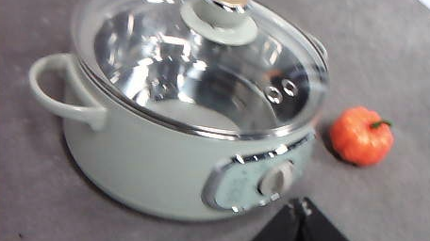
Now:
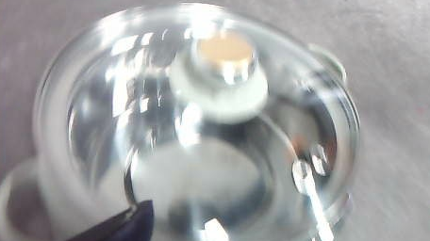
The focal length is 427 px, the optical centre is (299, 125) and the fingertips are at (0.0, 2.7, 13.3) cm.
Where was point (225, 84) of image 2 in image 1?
[224, 11]
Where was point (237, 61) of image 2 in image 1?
[234, 3]
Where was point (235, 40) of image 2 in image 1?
out of view
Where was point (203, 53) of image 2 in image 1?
out of view
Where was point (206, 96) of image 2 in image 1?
[207, 26]
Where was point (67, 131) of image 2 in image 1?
[94, 42]
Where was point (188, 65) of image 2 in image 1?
[196, 7]
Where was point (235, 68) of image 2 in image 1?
[232, 5]
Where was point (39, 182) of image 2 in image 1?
[66, 70]
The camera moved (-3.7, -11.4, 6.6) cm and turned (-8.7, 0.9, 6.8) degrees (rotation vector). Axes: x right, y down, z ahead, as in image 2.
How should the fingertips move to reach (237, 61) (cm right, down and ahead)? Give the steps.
Match in image 1: (234, 3)
Lens distortion: small
Corrected for the turn = (234, 3) rotated by (8.7, -0.9, -6.8) degrees = (204, -61)
Disparity in y = -61 − 61 = -122 px
Pixels from centre = -61 − 125 = -186 px
Depth = (focal length × move down − pixels from centre × move ahead) ÷ disparity = (427 × (-11.4) − (-186) × 6.6) ÷ (-122) = (-4867.8 − (-1227.6)) ÷ (-122) = -3640.2 ÷ (-122) = 29.8 cm
Right of the camera = (x − centre x) × depth ÷ focal length = (237 − 299) × 29.8 ÷ 427 = -4.3 cm
Down from the camera = (y − centre y) × depth ÷ focal length = (61 − 125) × 29.8 ÷ 427 = -4.5 cm
Offset = (right, down, depth) − fingertips = (-4.3, -4.5, 29.8) − (0.0, 2.7, 13.3) = (-4.3, -7.2, 16.5) cm
Would closing now pinch that exact spot? no
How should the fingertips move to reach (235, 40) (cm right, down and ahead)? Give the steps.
Match in image 1: out of view, so can't triangulate
Depth by eye ≈ 30.8 cm
Right of the camera = (x − centre x) × depth ÷ focal length = (235 − 299) × 30.8 ÷ 427 = -4.6 cm
Down from the camera = (y − centre y) × depth ÷ focal length = (40 − 125) × 30.8 ÷ 427 = -6.1 cm
Offset = (right, down, depth) − fingertips = (-4.6, -6.1, 30.8) − (0.0, 2.7, 13.3) = (-4.6, -8.8, 17.5) cm
Would closing now pinch that exact spot? no
